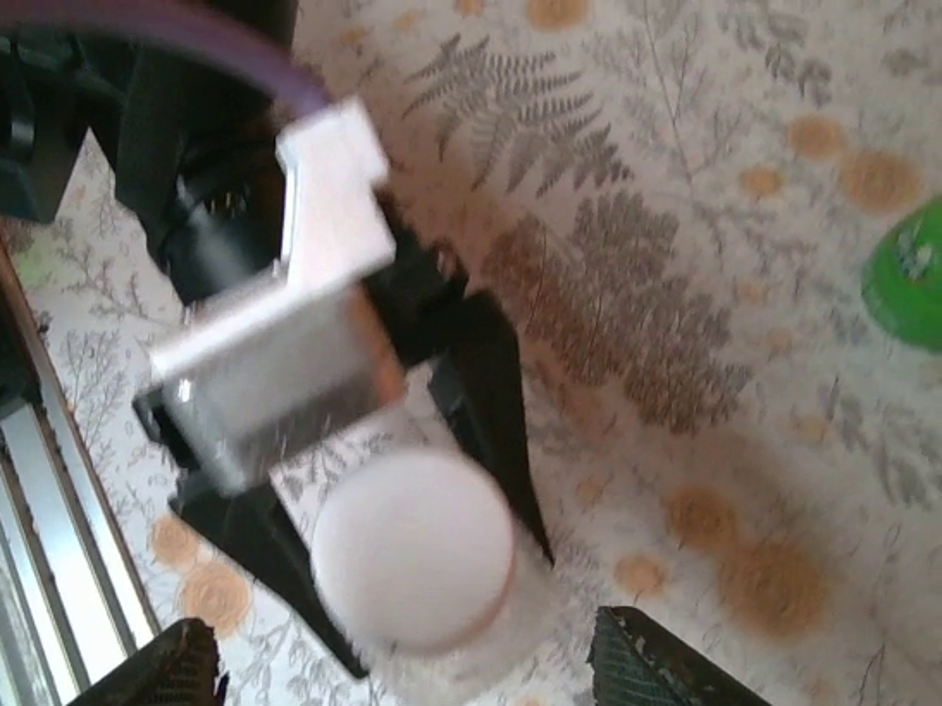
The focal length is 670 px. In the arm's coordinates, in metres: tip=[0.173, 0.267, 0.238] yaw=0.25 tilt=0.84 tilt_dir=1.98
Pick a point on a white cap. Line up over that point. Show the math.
White cap: pixel (412, 546)
Spot straight below the gripper: (433, 648)
Error right in the image ≈ -0.004 m
Error up in the image ≈ 0.018 m
Image right, in the arm's axes = (cos(yaw), sin(yaw)) = (cos(0.25), sin(0.25)) = (0.969, 0.247)
Image up, in the arm's axes = (-sin(yaw), cos(yaw)) = (-0.247, 0.969)
Move = error right × image right + error up × image up = -0.004 × (0.969, 0.247) + 0.018 × (-0.247, 0.969) = (-0.008, 0.016) m
Goal = tip + move = (0.173, 0.267) + (-0.008, 0.016) = (0.165, 0.283) m
Length of the move = √((-0.008)² + 0.016²) = 0.018 m
Lined up before moving (within 0.02 m)? 0.018 < 0.02, so yes
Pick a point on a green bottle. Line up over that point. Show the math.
Green bottle: pixel (901, 284)
Spot straight below the gripper: (433, 648)
Error right in the image ≈ 0.188 m
Error up in the image ≈ 0.150 m
Image right, in the arm's axes = (cos(yaw), sin(yaw)) = (cos(0.25), sin(0.25)) = (0.969, 0.247)
Image up, in the arm's axes = (-sin(yaw), cos(yaw)) = (-0.247, 0.969)
Move = error right × image right + error up × image up = 0.188 × (0.969, 0.247) + 0.150 × (-0.247, 0.969) = (0.145, 0.192) m
Goal = tip + move = (0.173, 0.267) + (0.145, 0.192) = (0.318, 0.459) m
Length of the move = √(0.145² + 0.192²) = 0.241 m
Lined up before moving (within 0.02 m)? 0.241 ≥ 0.02, so no
